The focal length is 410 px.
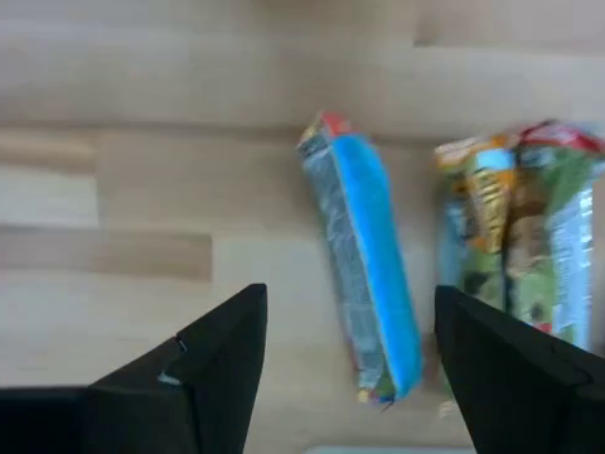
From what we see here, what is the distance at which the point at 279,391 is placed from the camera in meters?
0.206

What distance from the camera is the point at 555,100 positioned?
6.91 inches

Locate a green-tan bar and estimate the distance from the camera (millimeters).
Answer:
(526, 240), 170 millimeters

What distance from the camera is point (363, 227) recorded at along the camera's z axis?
15.7 centimetres

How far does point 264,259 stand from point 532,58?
0.483 feet

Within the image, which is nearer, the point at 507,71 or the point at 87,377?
the point at 507,71

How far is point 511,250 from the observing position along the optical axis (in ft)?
0.561

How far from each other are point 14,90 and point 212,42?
0.287ft

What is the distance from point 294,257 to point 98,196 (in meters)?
0.093

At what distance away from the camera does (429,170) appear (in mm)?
182

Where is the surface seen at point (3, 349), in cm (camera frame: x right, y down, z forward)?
(-14.7, 6.0, 20.2)

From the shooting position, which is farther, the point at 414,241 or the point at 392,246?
the point at 414,241

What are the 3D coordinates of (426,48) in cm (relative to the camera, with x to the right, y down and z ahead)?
(5.3, -7.6, 17.2)

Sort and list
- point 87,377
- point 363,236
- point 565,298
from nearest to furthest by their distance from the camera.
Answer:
point 363,236 < point 565,298 < point 87,377

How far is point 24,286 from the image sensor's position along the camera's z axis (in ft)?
0.640

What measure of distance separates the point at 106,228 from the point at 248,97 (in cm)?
8.8

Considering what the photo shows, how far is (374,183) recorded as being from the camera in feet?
0.519

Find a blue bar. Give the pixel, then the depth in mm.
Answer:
[362,273], 164 mm

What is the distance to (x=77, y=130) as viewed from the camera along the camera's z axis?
7.08 inches
